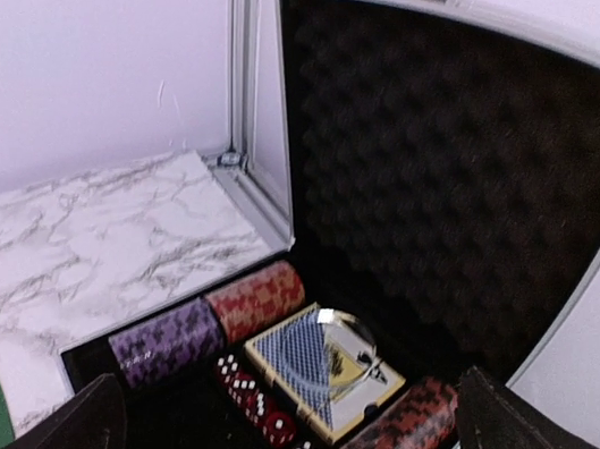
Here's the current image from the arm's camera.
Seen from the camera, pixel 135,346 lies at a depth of 221 mm.
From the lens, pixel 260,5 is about 435 mm away.
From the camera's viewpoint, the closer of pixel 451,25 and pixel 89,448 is pixel 89,448.
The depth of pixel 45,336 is 260 mm.
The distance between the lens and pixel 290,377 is 236 mm.
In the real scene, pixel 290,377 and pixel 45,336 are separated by 199 mm, point to point.
